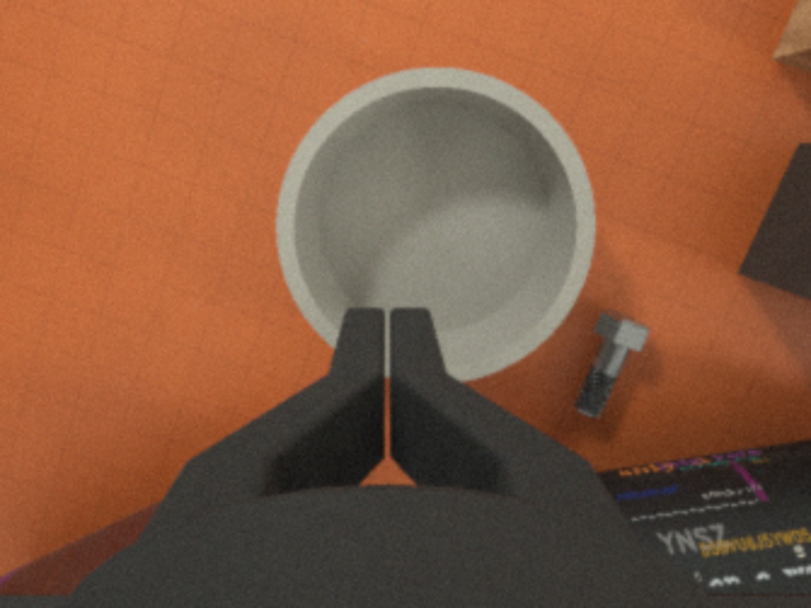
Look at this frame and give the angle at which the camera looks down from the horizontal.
76°
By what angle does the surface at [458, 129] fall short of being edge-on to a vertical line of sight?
90°
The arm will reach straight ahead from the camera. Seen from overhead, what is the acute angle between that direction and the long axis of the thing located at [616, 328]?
16°
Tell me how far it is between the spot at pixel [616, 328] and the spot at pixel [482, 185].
2.0 in
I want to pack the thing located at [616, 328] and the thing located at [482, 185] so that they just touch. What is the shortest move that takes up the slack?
0.7 in
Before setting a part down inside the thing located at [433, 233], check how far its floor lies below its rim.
0.9 in
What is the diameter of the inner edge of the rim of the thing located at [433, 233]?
2.5 in
